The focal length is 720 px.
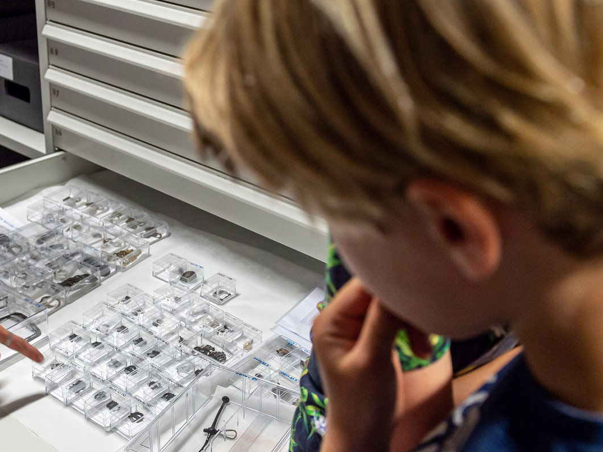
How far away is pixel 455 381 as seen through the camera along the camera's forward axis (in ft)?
1.83

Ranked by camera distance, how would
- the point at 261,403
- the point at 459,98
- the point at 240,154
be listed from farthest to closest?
the point at 261,403, the point at 240,154, the point at 459,98

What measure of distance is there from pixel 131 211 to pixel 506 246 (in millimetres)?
1159

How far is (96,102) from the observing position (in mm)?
1301

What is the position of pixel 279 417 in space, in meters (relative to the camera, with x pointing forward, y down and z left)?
(0.95, 0.25, 0.03)

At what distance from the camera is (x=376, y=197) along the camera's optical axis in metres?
0.29

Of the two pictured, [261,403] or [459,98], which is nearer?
[459,98]

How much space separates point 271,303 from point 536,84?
0.95 meters

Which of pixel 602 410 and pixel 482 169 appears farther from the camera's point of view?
pixel 602 410

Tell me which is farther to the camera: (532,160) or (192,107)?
(192,107)

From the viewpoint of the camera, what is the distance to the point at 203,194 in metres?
1.20

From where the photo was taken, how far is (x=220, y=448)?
90cm

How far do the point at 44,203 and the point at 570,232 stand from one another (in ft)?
4.14

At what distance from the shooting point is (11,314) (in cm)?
109

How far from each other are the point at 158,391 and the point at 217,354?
0.12 meters

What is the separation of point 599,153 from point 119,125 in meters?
1.12

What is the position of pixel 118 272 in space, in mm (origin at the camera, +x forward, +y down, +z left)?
(1225, 81, 320)

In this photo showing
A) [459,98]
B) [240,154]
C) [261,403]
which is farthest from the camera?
[261,403]

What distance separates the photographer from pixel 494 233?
29 centimetres

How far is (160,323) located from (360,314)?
0.67 metres

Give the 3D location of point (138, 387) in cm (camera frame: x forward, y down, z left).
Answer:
(96, 22, 22)

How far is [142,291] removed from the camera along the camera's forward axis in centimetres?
117

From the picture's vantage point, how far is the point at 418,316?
35 centimetres
